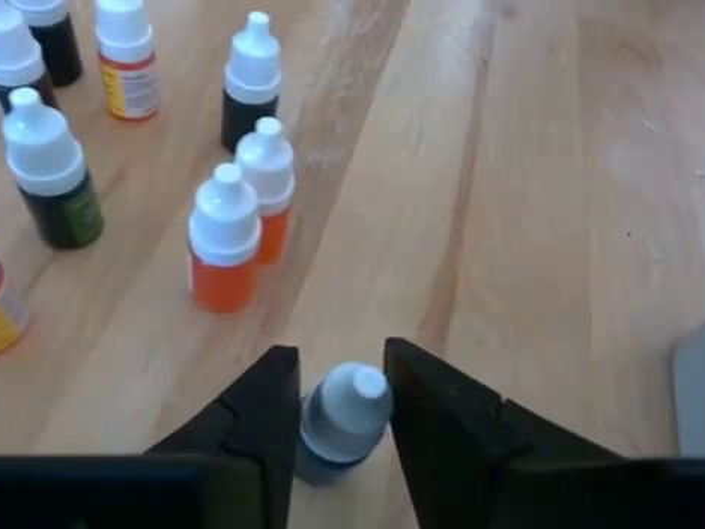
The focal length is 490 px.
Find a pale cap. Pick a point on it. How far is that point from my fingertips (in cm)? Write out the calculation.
Where the fingertips would meet: at (342, 355), depth ≈ 10.9 cm
Pale cap: at (341, 421), depth ≈ 9.3 cm
Ahead = object depth - fingertip depth = 9.3 - 10.9 = -1.6 cm
Right of the fingertips ≈ -0.2 cm
Down from the fingertips ≈ 1.0 cm
Straight-line distance = √(ahead² + right² + down²) = √((-1.6)² + (-0.2)² + 1.0²) = 1.9 cm
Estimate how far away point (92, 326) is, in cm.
13.1
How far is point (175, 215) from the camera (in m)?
0.156
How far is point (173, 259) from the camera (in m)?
0.147
